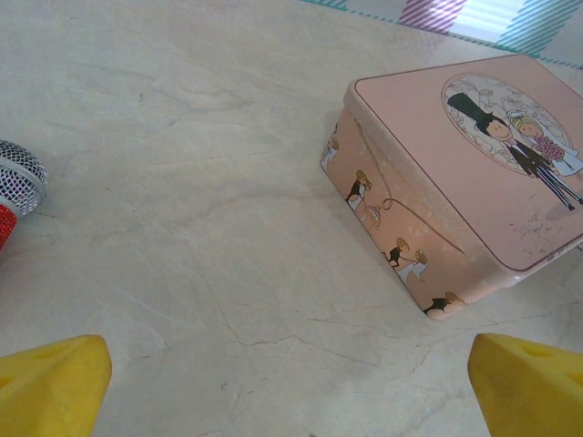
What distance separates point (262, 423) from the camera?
20.8 cm

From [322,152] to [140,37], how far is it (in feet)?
0.76

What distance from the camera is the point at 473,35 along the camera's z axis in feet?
1.88

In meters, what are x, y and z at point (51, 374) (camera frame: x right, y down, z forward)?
(-0.048, 0.032, 0.072)

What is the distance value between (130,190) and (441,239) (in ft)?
0.74

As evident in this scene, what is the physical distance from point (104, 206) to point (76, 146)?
6.4 cm

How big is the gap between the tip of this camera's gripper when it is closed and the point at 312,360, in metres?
0.15

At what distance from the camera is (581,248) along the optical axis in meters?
0.35

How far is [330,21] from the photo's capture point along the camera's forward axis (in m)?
0.48

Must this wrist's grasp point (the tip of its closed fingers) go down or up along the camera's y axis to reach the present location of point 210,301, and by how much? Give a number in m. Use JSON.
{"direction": "down", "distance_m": 0.020}

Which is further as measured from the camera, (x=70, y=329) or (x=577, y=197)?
(x=577, y=197)

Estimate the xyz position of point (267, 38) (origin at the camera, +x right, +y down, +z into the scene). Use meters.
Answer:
(-0.023, -0.219, 0.429)

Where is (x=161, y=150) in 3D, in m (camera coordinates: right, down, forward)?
(-0.105, -0.058, 0.301)

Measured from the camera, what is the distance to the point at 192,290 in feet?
0.79

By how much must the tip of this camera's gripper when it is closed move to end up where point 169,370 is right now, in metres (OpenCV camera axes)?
(-0.070, 0.055, 0.120)

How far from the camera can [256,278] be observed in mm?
257

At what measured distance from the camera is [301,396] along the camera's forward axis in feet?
0.72

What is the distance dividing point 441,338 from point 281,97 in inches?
10.65

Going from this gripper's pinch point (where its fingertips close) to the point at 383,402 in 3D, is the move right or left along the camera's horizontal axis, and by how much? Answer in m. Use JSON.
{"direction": "right", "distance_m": 0.062}

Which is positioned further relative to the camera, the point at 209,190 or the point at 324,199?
the point at 324,199

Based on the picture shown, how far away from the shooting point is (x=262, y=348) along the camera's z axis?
23.2 centimetres

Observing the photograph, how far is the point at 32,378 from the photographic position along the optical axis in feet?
0.22

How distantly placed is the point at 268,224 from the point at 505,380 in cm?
21.7

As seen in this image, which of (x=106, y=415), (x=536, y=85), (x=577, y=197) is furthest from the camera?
(x=536, y=85)

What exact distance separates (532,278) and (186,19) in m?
0.45

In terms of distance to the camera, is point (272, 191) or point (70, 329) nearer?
point (70, 329)

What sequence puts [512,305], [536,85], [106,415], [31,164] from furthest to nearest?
[536,85] → [512,305] → [31,164] → [106,415]
